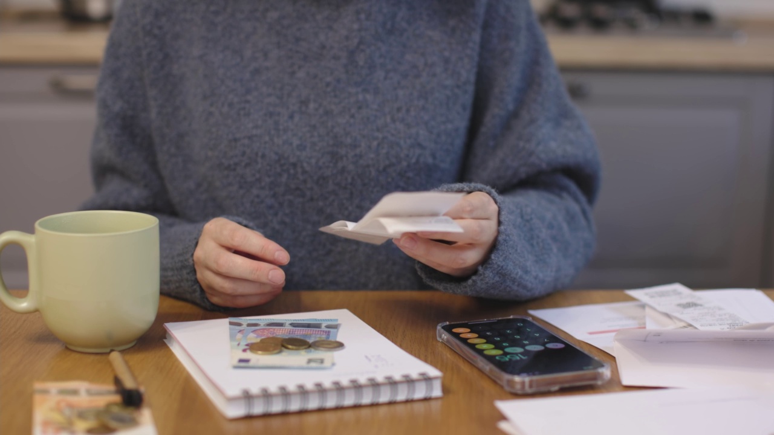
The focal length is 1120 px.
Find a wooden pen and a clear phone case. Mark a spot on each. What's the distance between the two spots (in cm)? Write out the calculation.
Wooden pen: pixel (126, 380), depth ~ 79.3 cm
Clear phone case: pixel (520, 379), depth ~ 82.1 cm
Offset in the image plane ~ 28.4 cm
Depth offset = 82.1 - 79.3 = 2.8 cm
Straight-line distance = sqrt(offset in the image plane**2 + depth offset**2) = sqrt(28.4**2 + 2.8**2) = 28.5 cm
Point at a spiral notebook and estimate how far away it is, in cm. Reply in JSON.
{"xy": [303, 386], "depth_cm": 78.8}
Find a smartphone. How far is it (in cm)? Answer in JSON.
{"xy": [522, 354], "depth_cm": 86.8}
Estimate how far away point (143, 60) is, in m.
1.229
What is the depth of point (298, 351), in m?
0.842
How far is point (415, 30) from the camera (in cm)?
122.5
